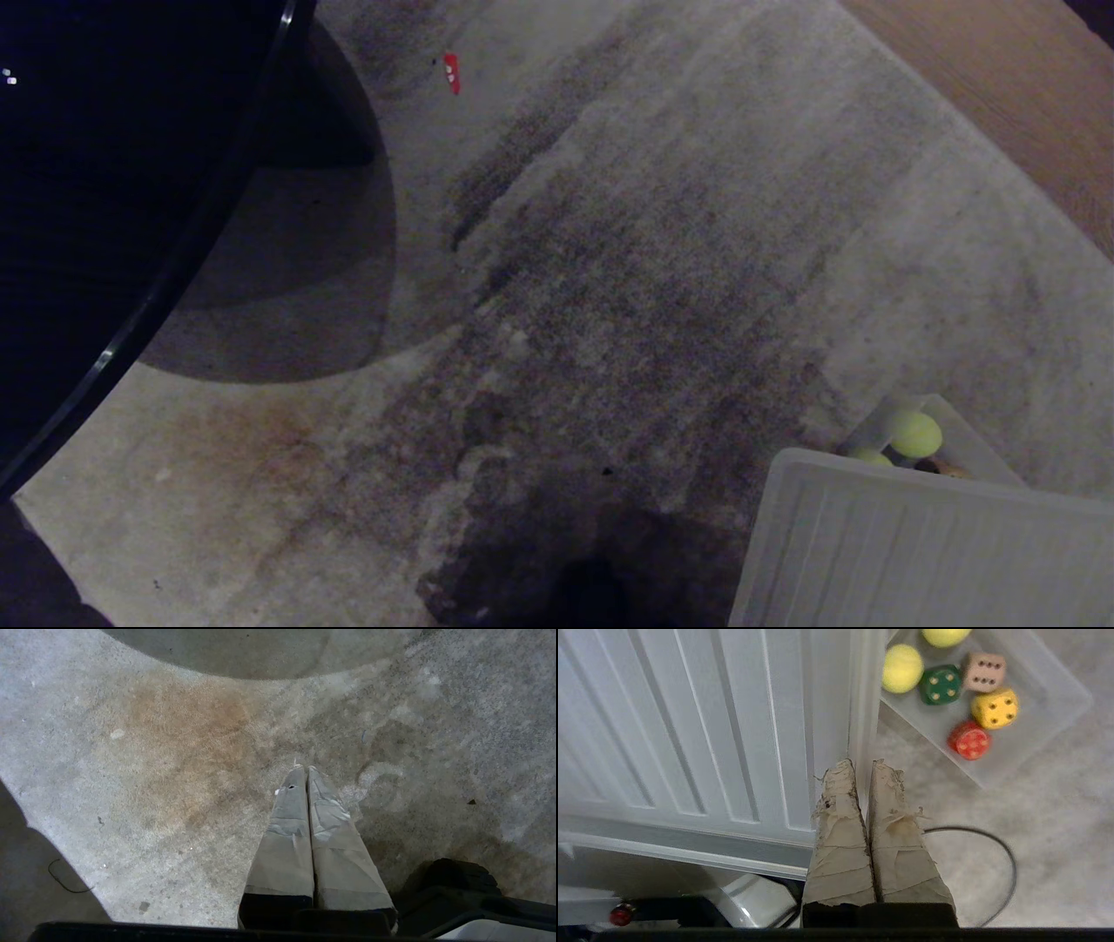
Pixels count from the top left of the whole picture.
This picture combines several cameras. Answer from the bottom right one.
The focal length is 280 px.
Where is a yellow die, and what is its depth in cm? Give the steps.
Pixel: (995, 708)
Edges: (990, 693), (1001, 728)
Apparent span = √((1001 - 990)² + (728 - 693)²) = 37 px
True span ≈ 5.4 cm
Distance = focal length · true span / apparent span = 280 · 5.4 / 37 = 40.9 cm
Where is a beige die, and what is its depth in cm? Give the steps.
Pixel: (983, 673)
Edges: (962, 672), (1004, 674)
Apparent span = √((1004 - 962)² + (674 - 672)²) = 42 px
True span ≈ 5.6 cm
Distance = focal length · true span / apparent span = 280 · 5.6 / 42 = 37.3 cm
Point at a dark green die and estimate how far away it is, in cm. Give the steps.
Pixel: (941, 685)
Edges: (937, 666), (943, 705)
Apparent span = √((943 - 937)² + (705 - 666)²) = 39 px
True span ≈ 5.3 cm
Distance = focal length · true span / apparent span = 280 · 5.3 / 39 = 38.1 cm
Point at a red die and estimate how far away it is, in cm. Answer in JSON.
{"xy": [969, 740], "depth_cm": 41.9}
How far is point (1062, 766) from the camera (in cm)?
47.5
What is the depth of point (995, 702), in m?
0.392
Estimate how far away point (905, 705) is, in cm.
45.5
